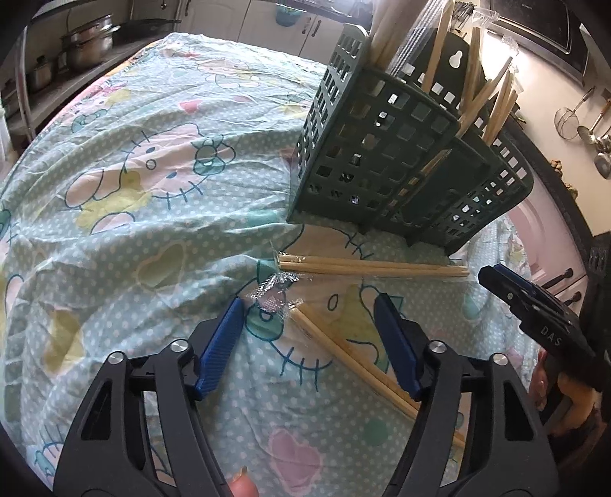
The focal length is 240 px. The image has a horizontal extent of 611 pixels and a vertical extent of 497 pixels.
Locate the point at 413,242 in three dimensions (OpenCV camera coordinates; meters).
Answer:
(0.092, -0.001, 0.185)

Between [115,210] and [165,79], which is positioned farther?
[165,79]

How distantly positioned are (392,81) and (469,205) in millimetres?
122

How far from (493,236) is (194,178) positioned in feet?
1.24

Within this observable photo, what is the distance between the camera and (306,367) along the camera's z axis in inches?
4.25

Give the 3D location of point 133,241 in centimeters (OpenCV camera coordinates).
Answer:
(-9.0, -0.1, 10.0)

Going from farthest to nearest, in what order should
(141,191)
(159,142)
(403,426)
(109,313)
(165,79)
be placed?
(165,79), (159,142), (141,191), (403,426), (109,313)

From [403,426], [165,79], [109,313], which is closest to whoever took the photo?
[109,313]

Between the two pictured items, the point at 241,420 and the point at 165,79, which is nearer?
the point at 241,420

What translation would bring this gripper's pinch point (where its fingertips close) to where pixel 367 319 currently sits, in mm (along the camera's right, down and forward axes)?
(38, 12, 4)

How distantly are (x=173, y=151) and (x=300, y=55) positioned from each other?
1.51m

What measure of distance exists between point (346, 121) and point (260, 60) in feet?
1.10

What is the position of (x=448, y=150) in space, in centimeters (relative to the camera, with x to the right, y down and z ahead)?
(8.2, -5.4, 11.0)

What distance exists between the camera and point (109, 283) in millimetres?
87

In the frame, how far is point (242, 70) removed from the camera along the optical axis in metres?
0.26

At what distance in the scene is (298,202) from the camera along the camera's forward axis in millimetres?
147

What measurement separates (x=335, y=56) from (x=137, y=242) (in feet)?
0.52

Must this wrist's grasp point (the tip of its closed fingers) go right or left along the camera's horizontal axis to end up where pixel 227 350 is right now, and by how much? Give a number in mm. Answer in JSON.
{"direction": "left", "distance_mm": 33}

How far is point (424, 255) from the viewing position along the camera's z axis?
18.8 centimetres

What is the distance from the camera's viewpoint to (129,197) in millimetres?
118

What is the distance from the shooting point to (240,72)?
0.845 ft

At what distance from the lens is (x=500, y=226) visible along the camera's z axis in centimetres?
30.9

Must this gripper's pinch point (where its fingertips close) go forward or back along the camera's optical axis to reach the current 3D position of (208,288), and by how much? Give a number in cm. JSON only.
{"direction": "back", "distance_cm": 2.1}

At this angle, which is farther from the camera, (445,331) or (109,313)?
(445,331)

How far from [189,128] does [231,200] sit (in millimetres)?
88

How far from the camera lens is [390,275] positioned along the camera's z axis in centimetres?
15.8

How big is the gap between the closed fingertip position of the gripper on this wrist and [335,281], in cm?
2.4
